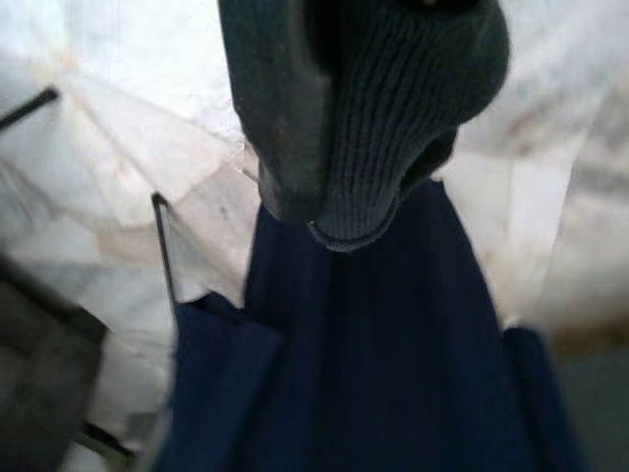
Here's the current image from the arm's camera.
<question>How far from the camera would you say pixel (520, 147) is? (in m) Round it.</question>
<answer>0.75 meters</answer>
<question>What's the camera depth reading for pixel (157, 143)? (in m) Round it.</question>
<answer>0.80 meters</answer>
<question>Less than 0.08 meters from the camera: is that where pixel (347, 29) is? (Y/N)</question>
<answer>Y</answer>
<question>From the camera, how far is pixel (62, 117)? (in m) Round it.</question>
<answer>0.79 meters</answer>
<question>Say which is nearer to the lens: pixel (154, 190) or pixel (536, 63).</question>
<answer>pixel (536, 63)</answer>
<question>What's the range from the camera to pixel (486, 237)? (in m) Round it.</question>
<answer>0.89 meters</answer>
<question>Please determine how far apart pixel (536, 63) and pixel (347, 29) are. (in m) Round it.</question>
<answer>0.74 meters</answer>
